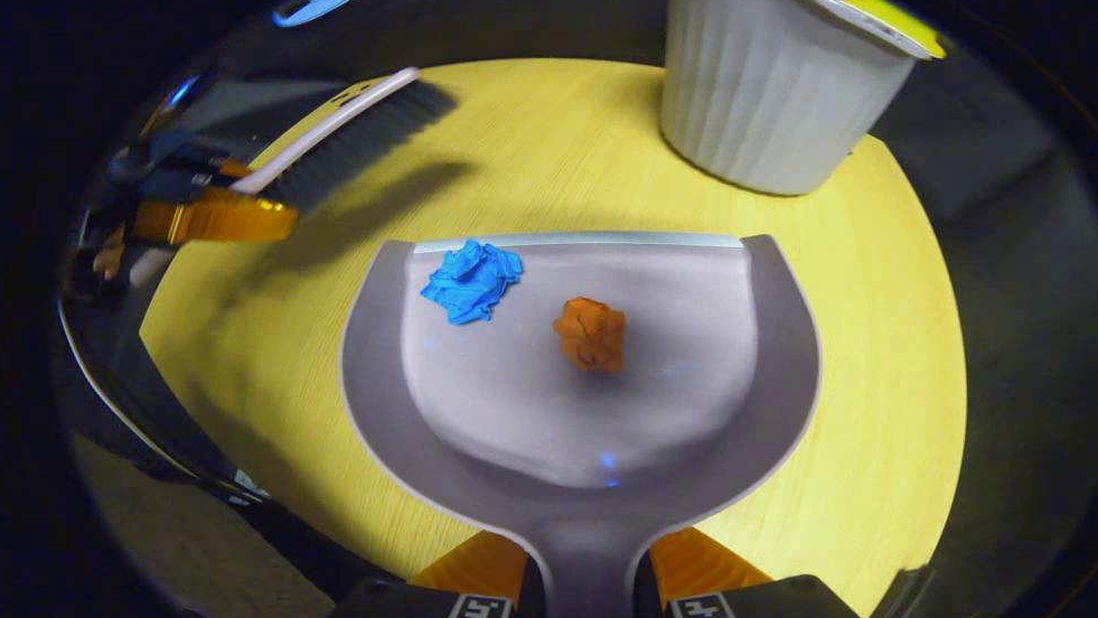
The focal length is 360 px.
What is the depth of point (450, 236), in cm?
25.7
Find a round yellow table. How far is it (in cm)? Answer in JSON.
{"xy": [876, 411], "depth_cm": 19.6}
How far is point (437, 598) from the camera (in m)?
0.063
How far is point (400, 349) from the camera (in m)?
0.169
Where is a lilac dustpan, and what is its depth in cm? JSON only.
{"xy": [585, 433], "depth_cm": 16.2}
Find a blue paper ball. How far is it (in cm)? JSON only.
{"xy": [471, 280], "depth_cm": 17.4}
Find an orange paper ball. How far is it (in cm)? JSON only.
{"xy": [591, 333], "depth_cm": 17.2}
